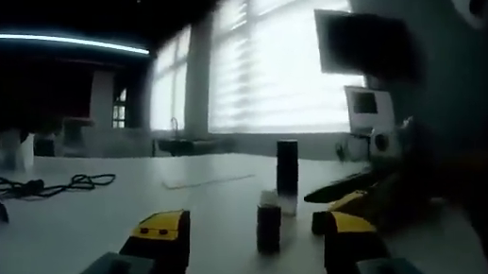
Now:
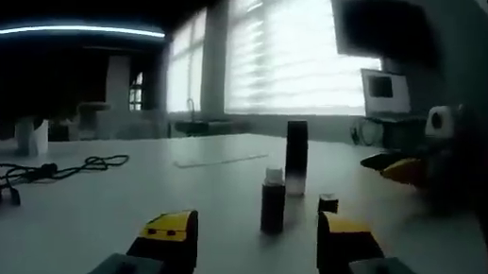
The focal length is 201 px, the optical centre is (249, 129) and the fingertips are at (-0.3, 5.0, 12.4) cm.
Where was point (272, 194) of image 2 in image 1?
[266, 215]
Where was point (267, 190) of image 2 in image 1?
[262, 211]
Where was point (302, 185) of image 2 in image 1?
[294, 205]
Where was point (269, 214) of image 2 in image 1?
[264, 234]
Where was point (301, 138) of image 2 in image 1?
[291, 158]
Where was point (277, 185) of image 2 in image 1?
[272, 206]
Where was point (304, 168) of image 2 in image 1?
[295, 188]
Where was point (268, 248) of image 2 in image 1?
[266, 268]
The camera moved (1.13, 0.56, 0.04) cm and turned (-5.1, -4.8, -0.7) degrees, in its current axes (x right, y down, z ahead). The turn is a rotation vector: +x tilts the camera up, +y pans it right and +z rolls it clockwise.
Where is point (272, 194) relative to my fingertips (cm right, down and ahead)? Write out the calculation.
Match in image 1: (266, 215)
Lens distortion: too large to triangulate
Estimated depth: about 20.7 cm
Right of the camera: about 2.5 cm
Down from the camera: about 7.0 cm
From the fingertips = (right, down, depth) - fingertips = (2.5, 7.0, 20.7) - (-0.3, 5.0, 12.4) = (2.8, 2.0, 8.3) cm
Is that point where the fingertips would close? no
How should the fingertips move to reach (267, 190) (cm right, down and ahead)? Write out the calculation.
Match in image 1: (262, 211)
Lens distortion: too large to triangulate
Estimated depth: about 20.9 cm
Right of the camera: about 1.9 cm
Down from the camera: about 6.5 cm
From the fingertips = (right, down, depth) - fingertips = (1.9, 6.5, 20.9) - (-0.3, 5.0, 12.4) = (2.2, 1.5, 8.5) cm
Is that point where the fingertips would close? no
